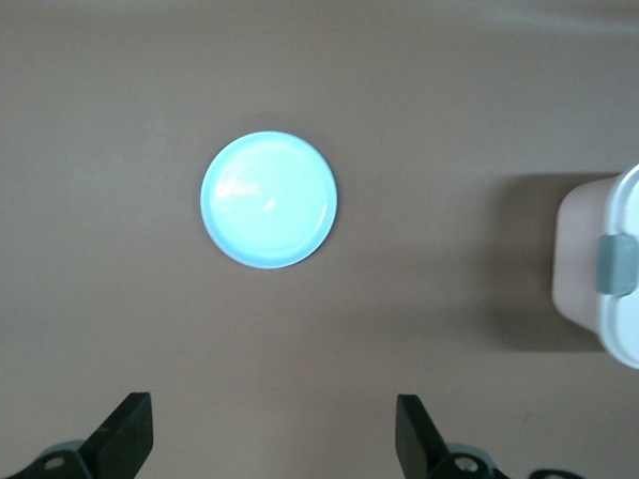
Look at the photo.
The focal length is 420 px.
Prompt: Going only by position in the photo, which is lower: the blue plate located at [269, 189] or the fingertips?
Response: The fingertips

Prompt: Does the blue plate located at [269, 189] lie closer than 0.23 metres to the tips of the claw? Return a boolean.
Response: False

